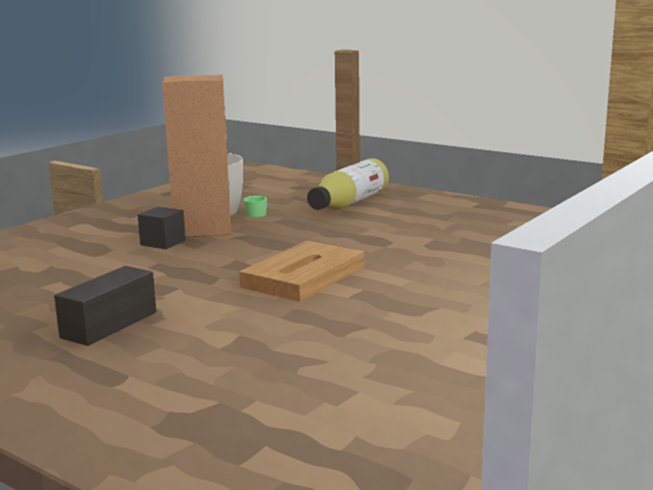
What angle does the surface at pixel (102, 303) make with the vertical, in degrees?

0°

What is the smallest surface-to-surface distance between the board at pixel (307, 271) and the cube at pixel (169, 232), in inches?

6.3 inches

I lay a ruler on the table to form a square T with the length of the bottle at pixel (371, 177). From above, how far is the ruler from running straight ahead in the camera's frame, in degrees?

57°

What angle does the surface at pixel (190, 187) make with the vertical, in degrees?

0°

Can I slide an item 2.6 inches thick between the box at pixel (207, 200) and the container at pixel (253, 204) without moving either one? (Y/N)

N

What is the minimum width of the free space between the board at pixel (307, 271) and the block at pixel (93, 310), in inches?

4.0 inches

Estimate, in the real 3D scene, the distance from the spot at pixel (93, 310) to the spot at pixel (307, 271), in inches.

9.1 inches

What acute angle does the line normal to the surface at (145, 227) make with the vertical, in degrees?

90°

